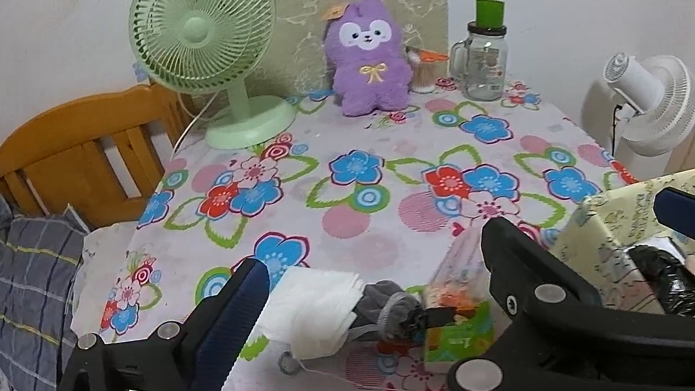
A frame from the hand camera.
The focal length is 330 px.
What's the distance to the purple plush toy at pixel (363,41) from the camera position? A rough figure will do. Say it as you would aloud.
fifty-three centimetres
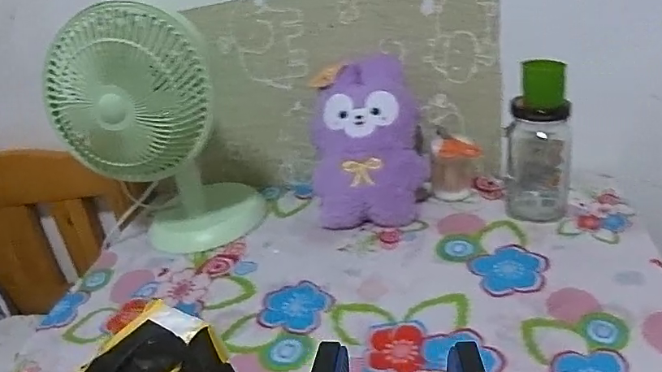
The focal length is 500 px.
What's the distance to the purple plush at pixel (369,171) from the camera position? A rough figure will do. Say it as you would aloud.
fifty-eight centimetres
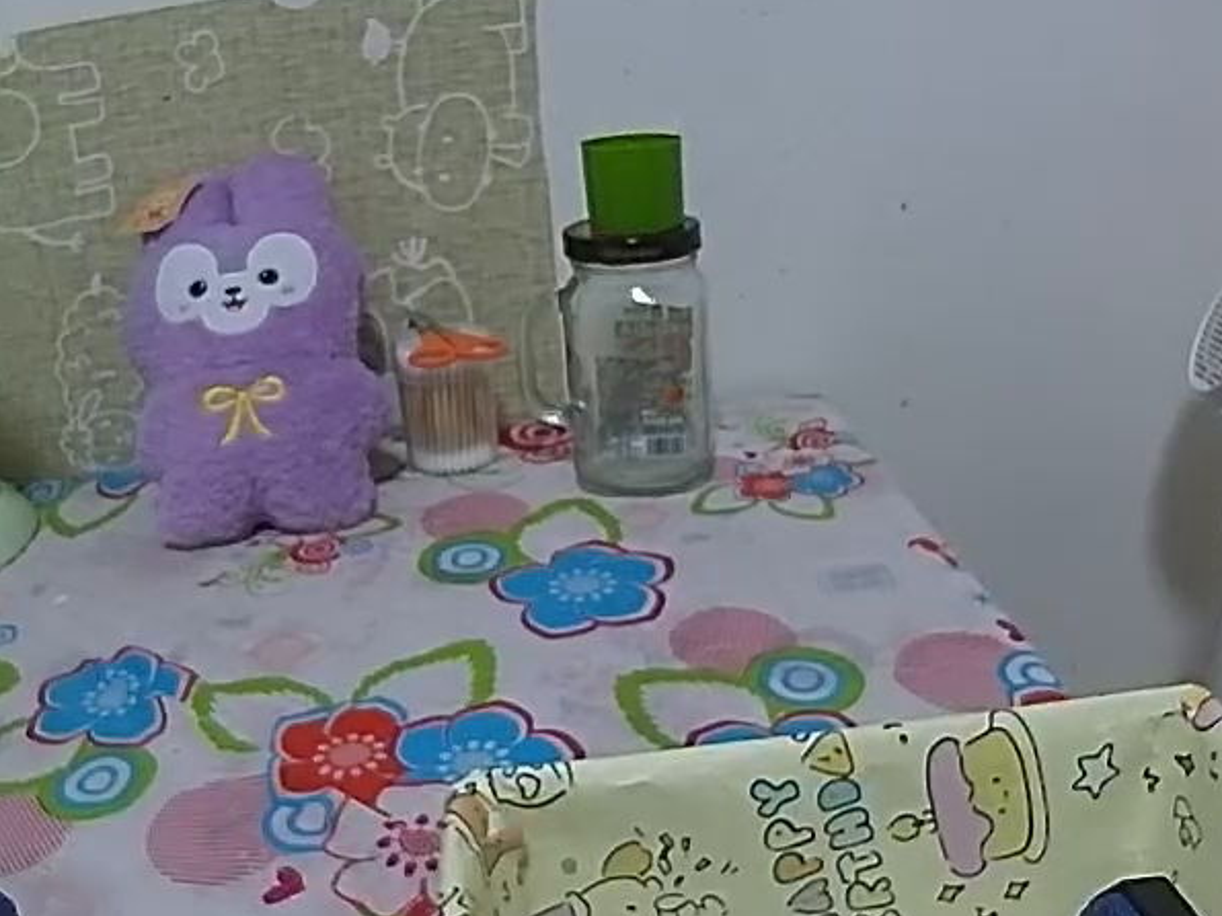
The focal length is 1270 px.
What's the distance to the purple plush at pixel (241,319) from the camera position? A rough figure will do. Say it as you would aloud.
sixty-five centimetres
